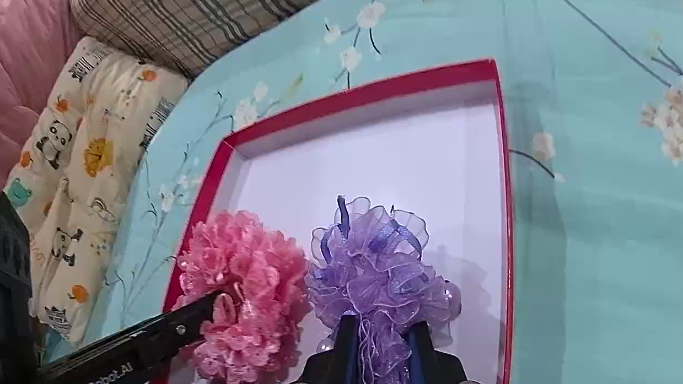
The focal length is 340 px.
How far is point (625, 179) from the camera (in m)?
0.127
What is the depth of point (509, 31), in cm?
16.6
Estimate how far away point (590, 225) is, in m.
0.131
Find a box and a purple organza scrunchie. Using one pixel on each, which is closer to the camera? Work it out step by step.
Box: at (367, 97), depth ~ 19.3 cm
Purple organza scrunchie: at (377, 267), depth ~ 12.4 cm
Depths: 12.4 < 19.3
Answer: purple organza scrunchie
